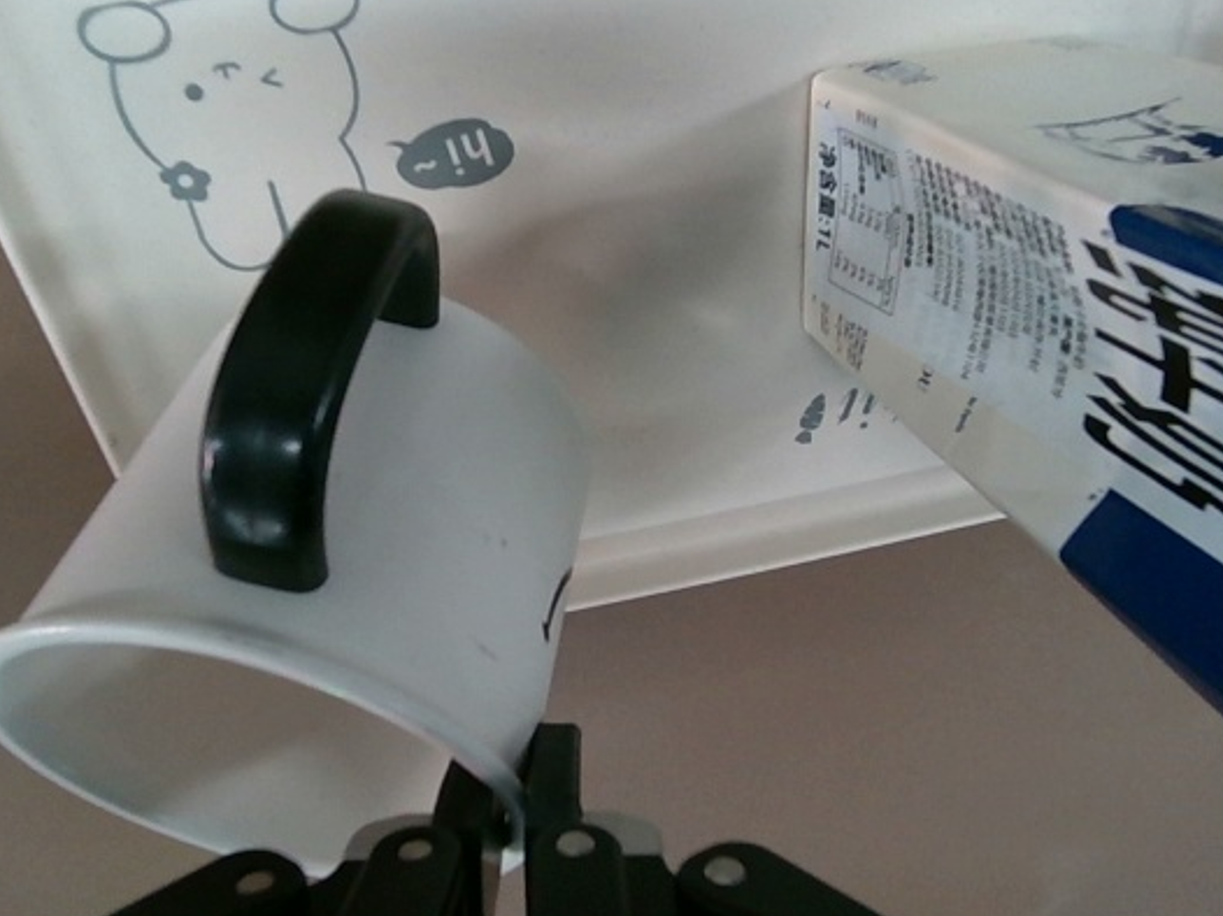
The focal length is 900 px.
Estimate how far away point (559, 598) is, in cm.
16.6
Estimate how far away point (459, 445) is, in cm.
15.0
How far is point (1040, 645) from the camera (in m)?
0.35
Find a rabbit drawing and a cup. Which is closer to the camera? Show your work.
Rabbit drawing: pixel (226, 112), depth ≈ 20.3 cm
Cup: pixel (326, 566), depth ≈ 12.3 cm
Depths: 12.3 < 20.3
Closer to the camera: cup
